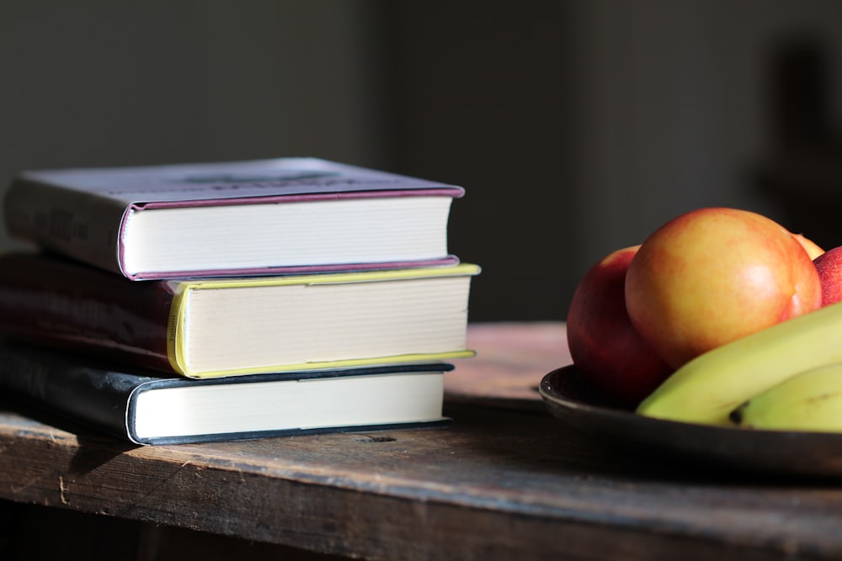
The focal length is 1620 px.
**Check whether the width of the nectarine at 716,282 is under 100mm. (yes/no)**
Yes.

**The book page edges at 334,365 or the nectarine at 716,282, farther from camera? Use a full sentence.**
Depth comparison of the book page edges at 334,365 and the nectarine at 716,282: the farther is the book page edges.

